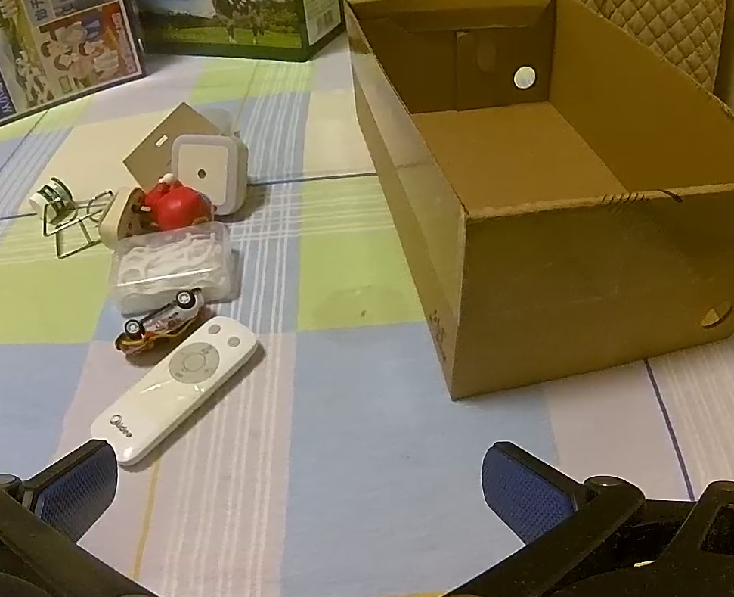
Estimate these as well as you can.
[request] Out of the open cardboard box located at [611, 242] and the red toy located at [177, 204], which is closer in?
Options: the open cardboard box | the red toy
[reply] the open cardboard box
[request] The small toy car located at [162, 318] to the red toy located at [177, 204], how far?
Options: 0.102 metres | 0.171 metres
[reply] 0.102 metres
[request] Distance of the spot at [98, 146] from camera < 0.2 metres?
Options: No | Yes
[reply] No
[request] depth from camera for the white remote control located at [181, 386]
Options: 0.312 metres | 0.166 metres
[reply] 0.312 metres
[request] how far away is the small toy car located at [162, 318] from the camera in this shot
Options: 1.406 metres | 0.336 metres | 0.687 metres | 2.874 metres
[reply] 0.336 metres
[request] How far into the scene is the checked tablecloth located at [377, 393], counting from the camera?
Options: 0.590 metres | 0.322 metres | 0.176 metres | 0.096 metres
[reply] 0.322 metres
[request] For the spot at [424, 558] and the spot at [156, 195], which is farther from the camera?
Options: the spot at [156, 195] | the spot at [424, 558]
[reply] the spot at [156, 195]
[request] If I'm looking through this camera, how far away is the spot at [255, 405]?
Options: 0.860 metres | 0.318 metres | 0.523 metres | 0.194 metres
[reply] 0.318 metres
